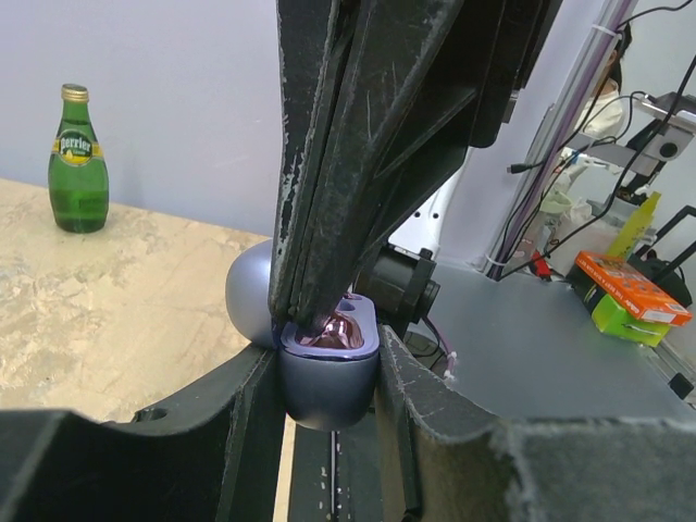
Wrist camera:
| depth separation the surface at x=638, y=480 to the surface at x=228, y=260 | 58.6 centimeters |
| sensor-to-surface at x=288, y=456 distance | 36.4 centimeters |
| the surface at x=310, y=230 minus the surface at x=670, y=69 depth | -58.0 centimeters |
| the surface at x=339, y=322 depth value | 11.9 centimeters |
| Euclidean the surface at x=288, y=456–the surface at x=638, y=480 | 37.4 centimeters |
